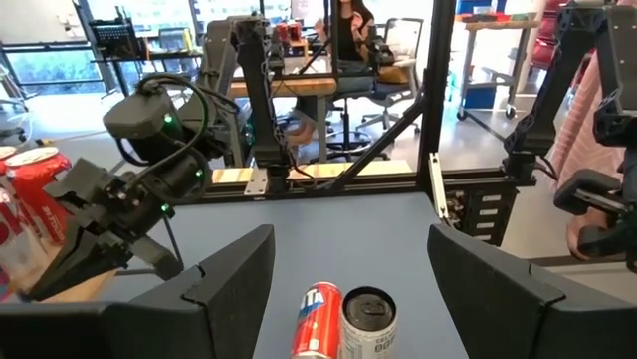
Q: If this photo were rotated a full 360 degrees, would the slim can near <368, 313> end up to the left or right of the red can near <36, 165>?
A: Right
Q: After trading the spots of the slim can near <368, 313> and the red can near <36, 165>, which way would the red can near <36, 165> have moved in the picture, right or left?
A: Right
